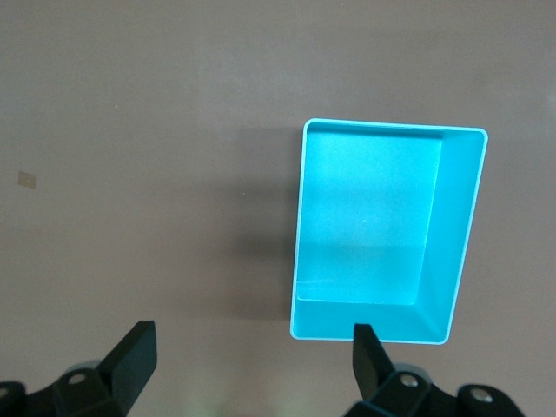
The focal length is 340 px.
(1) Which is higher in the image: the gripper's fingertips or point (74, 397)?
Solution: the gripper's fingertips
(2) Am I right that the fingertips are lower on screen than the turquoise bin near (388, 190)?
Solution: yes
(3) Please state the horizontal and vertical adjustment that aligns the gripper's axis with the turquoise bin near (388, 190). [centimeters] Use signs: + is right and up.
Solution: (19.2, 4.6)
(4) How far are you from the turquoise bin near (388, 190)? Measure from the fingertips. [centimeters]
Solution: 43.9
